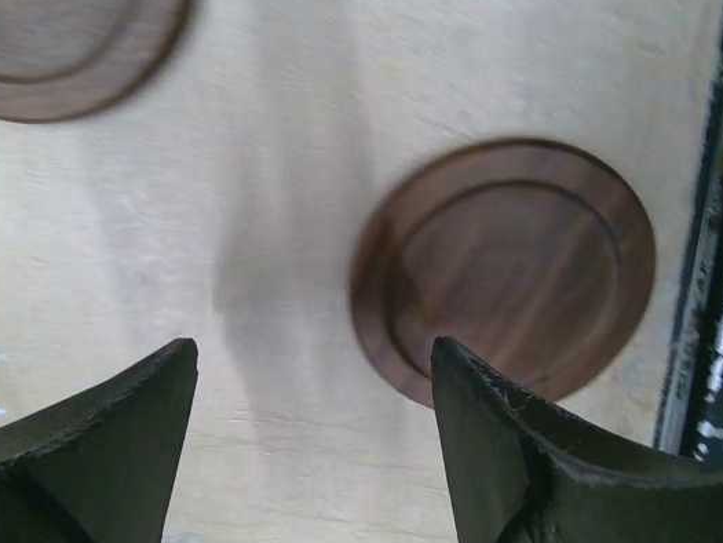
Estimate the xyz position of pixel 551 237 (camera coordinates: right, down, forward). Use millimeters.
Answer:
(55, -10, 156)

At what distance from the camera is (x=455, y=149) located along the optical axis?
0.471 feet

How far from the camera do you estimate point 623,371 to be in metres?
0.18

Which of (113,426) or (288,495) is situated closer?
(113,426)

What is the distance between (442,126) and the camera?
141 millimetres

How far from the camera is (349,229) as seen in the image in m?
0.15

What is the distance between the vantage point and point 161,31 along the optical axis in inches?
5.00

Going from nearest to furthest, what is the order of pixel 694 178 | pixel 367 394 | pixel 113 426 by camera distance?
pixel 113 426
pixel 694 178
pixel 367 394

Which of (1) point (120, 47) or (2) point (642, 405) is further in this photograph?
(2) point (642, 405)

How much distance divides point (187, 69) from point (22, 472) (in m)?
0.10

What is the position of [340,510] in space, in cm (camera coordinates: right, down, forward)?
(-0.8, 8.8, 19.8)

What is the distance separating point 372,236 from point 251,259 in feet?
0.12

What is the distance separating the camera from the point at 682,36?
13.4 centimetres

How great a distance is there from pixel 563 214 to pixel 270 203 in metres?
0.08

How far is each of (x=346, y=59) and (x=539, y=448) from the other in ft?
0.33

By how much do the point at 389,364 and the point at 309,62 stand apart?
0.304 ft

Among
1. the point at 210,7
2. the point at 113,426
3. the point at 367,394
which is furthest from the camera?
the point at 367,394

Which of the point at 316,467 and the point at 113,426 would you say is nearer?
the point at 113,426

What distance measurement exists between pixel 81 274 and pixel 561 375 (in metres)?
0.15

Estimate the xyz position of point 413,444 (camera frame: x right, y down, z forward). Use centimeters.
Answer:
(1.8, 5.9, 18.6)

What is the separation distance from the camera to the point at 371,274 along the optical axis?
0.518 feet

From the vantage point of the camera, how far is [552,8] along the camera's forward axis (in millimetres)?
130

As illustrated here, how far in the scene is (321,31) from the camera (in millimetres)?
129
